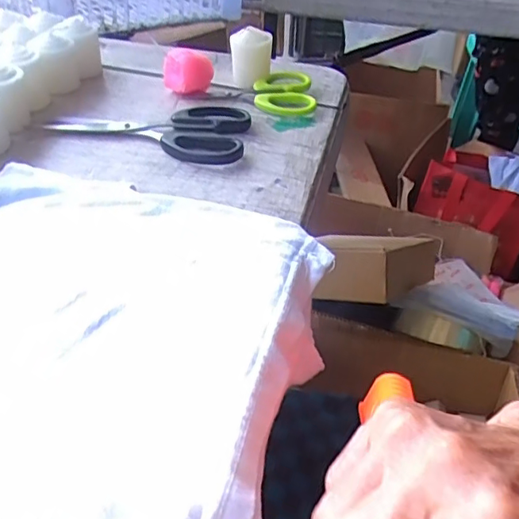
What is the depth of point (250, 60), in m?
0.495
